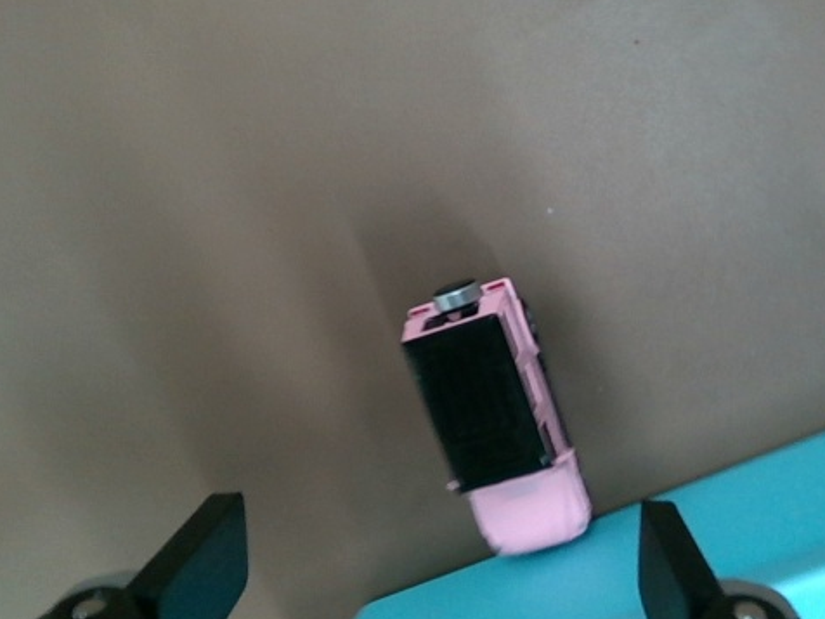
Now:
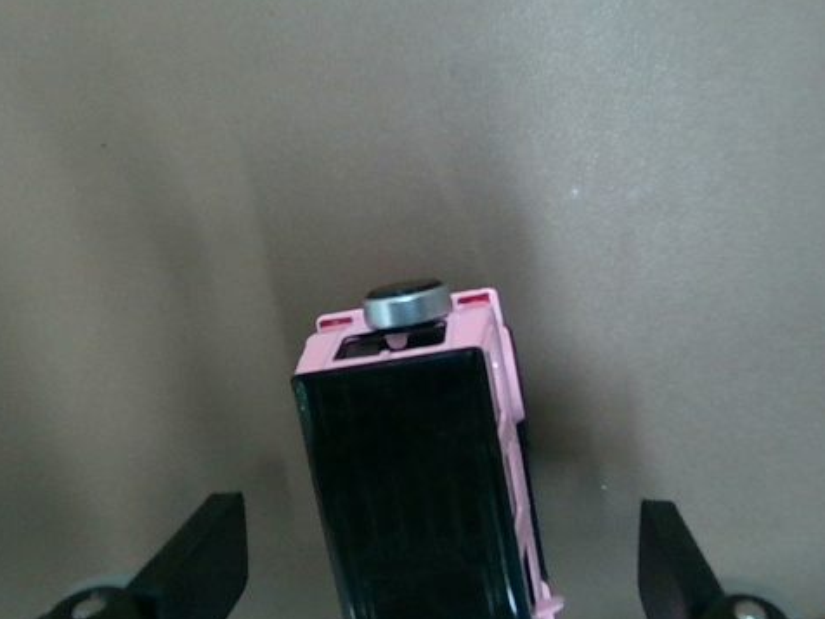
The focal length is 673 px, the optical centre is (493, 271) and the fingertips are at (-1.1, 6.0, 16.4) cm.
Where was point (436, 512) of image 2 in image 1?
[486, 398]
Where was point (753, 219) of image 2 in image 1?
[665, 209]
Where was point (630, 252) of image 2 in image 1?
[590, 239]
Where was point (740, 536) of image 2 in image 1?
[691, 409]
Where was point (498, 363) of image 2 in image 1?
[512, 319]
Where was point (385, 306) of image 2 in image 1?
[445, 298]
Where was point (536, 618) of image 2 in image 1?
[558, 460]
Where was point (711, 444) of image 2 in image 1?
[664, 352]
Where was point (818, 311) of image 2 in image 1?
[719, 260]
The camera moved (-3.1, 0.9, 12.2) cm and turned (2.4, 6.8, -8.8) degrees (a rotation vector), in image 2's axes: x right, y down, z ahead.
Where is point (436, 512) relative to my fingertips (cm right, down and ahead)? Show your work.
In image 1: (486, 398)
Lens distortion: small
Corrected for the turn = (486, 398) rotated by (-2.4, -6.8, 8.8) degrees = (384, 420)
Disparity in y = 420 - 512 = -92 px
Pixels from centre = 420 - 271 = 149 px
Depth = (focal length · move down - pixels from centre · move ahead) / disparity = (673 · 0.9 - 149 · 12.2) / (-92) = (605.7 - 1817.8) / (-92) = -1212.1 / (-92) = 13.2 cm
Right of the camera = (x - centre x) · depth / focal length = (436 - 493) · 13.2 / 673 = -1.1 cm
Down from the camera = (y - centre y) · depth / focal length = (512 - 271) · 13.2 / 673 = 4.7 cm
From the fingertips = (right, down, depth) - fingertips = (-1.1, 4.7, 13.2) - (-1.1, 6.0, 16.4) = (0.0, -1.3, -3.2) cm
Between the fingers? maybe
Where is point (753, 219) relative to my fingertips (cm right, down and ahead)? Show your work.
In image 1: (665, 209)
Lens distortion: small
Corrected for the turn = (665, 209) rotated by (-2.4, -6.8, 8.8) degrees = (587, 259)
Disparity in x = 587 - 753 = -166 px
Pixels from centre = 587 - 493 = 94 px
Depth = (focal length · move right - pixels from centre · move ahead) / disparity = (673 · (-3.1) - 94 · 12.2) / (-166) = (-2086.3 - 1146.8) / (-166) = -3233.1 / (-166) = 19.5 cm
Right of the camera = (x - centre x) · depth / focal length = (753 - 493) · 19.5 / 673 = 7.5 cm
Down from the camera = (y - centre y) · depth / focal length = (219 - 271) · 19.5 / 673 = -1.5 cm
From the fingertips = (right, down, depth) - fingertips = (7.5, -1.5, 19.5) - (-1.1, 6.0, 16.4) = (8.6, -7.5, 3.1) cm
Between the fingers? no
